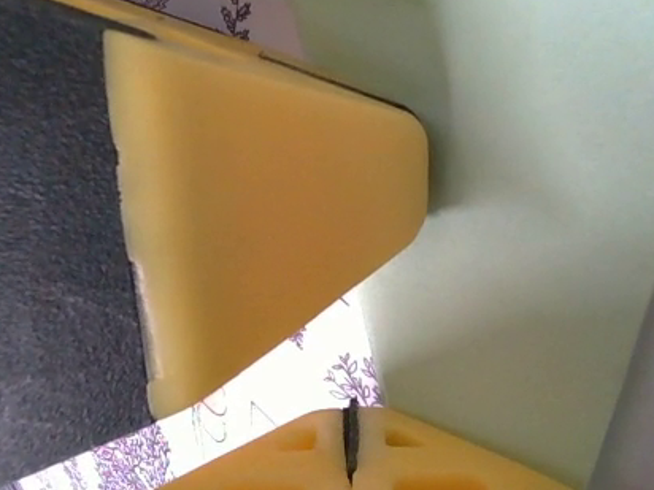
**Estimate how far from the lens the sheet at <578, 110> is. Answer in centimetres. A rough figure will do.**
6 centimetres.

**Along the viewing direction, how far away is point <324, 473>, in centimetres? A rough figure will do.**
7 centimetres.

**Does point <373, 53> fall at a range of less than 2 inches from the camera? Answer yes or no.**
No.

